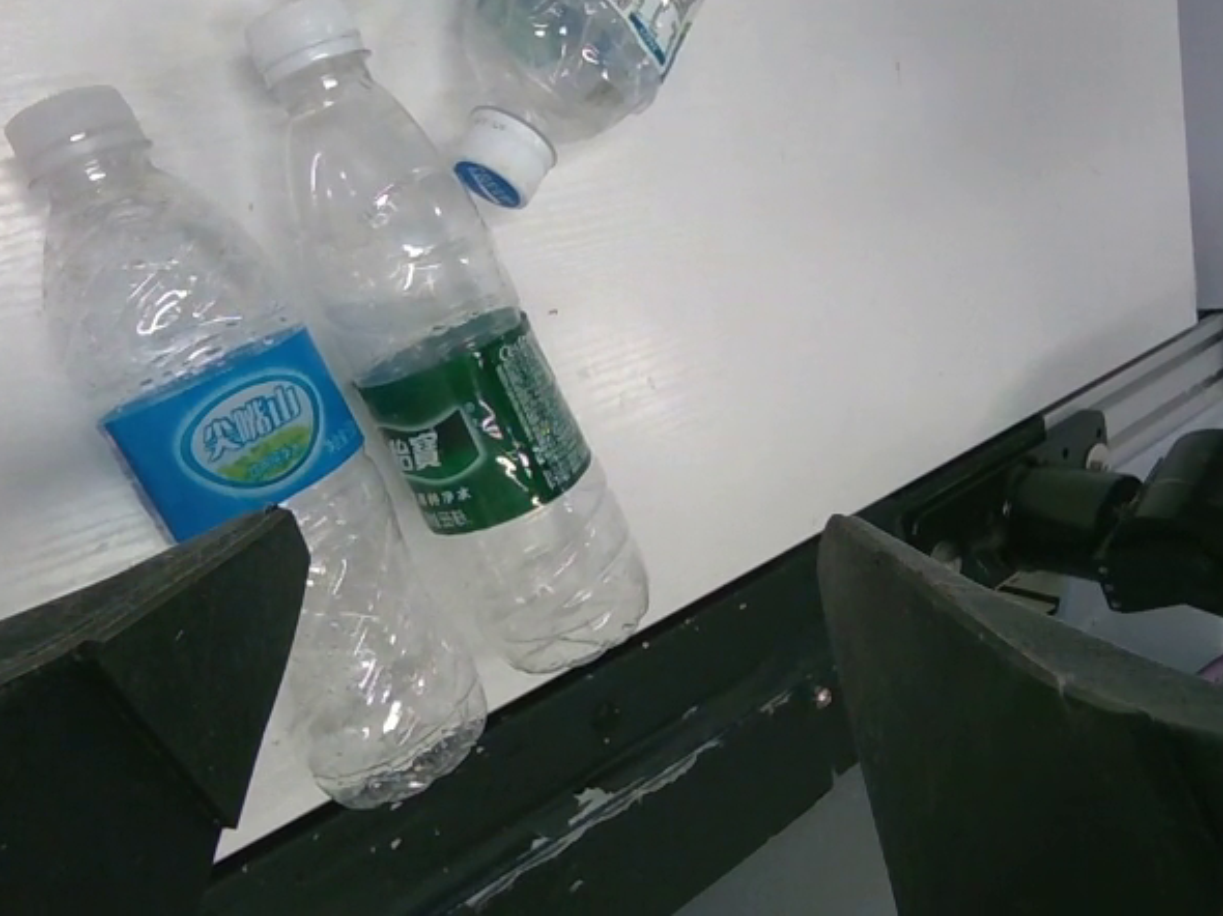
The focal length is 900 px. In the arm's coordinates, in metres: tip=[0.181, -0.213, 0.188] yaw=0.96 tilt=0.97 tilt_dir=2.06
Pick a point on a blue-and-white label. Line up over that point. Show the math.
Blue-and-white label: at (229, 440)
Going straight down, the gripper lands at: (330, 461)
Gap right in the image ≈ -0.028 m
Gap up in the image ≈ 0.007 m
Image right, in the arm's axes = (cos(yaw), sin(yaw)) = (cos(0.96), sin(0.96)) = (0.574, 0.819)
Image up, in the arm's axes = (-sin(yaw), cos(yaw)) = (-0.819, 0.574)
Move = gap right · image right + gap up · image up = -0.028 · (0.574, 0.819) + 0.007 · (-0.819, 0.574) = (-0.022, -0.019) m
Goal = tip + move = (0.181, -0.213) + (-0.022, -0.019) = (0.159, -0.232) m
Distance to move = √((-0.022)² + (-0.019)²) = 0.029 m
Lined up already (within 0.02 m)? 0.029 ≥ 0.02, so no
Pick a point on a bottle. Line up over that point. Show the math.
Bottle: at (191, 361)
Going straight down, the gripper lands at: (330, 461)
Gap right in the image ≈ -0.037 m
Gap up in the image ≈ 0.028 m
Image right, in the arm's axes = (cos(yaw), sin(yaw)) = (cos(0.96), sin(0.96)) = (0.574, 0.819)
Image up, in the arm's axes = (-sin(yaw), cos(yaw)) = (-0.819, 0.574)
Move = gap right · image right + gap up · image up = -0.037 · (0.574, 0.819) + 0.028 · (-0.819, 0.574) = (-0.044, -0.014) m
Goal = tip + move = (0.181, -0.213) + (-0.044, -0.014) = (0.137, -0.227) m
Distance to move = √((-0.044)² + (-0.014)²) = 0.046 m
Lined up already (within 0.02 m)? 0.046 ≥ 0.02, so no
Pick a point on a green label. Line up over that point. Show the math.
Green label: at (486, 440)
Going straight down, the gripper lands at: (330, 461)
Gap right in the image ≈ 0.048 m
Gap up in the image ≈ 0.004 m
Image right, in the arm's axes = (cos(yaw), sin(yaw)) = (cos(0.96), sin(0.96)) = (0.574, 0.819)
Image up, in the arm's axes = (-sin(yaw), cos(yaw)) = (-0.819, 0.574)
Move = gap right · image right + gap up · image up = 0.048 · (0.574, 0.819) + 0.004 · (-0.819, 0.574) = (0.024, 0.042) m
Goal = tip + move = (0.181, -0.213) + (0.024, 0.042) = (0.205, -0.171) m
Distance to move = √(0.024² + 0.042²) = 0.048 m
Lined up already (within 0.02 m)? 0.048 ≥ 0.02, so no
